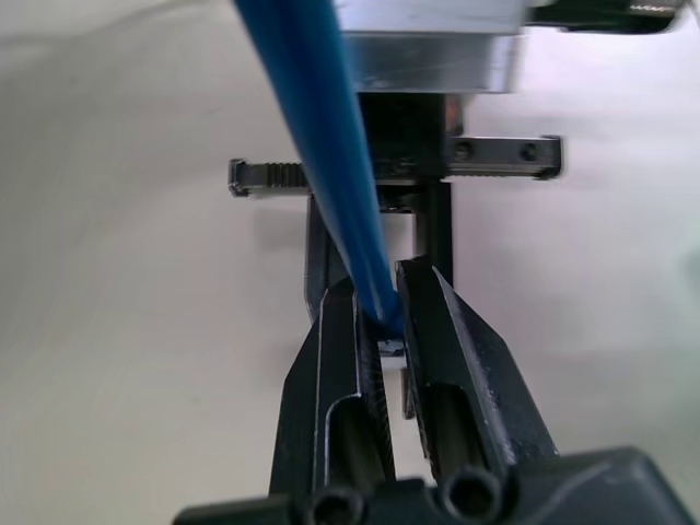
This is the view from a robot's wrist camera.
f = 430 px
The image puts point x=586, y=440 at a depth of 158 mm.
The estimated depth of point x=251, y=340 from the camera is 169 mm.
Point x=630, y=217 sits 192 mm from the camera.
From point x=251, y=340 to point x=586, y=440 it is 131 mm.
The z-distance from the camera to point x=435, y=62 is 86 mm.
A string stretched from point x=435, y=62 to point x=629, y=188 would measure 158 mm.
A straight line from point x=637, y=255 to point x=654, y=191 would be 36 mm long.
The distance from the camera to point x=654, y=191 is 199 mm.
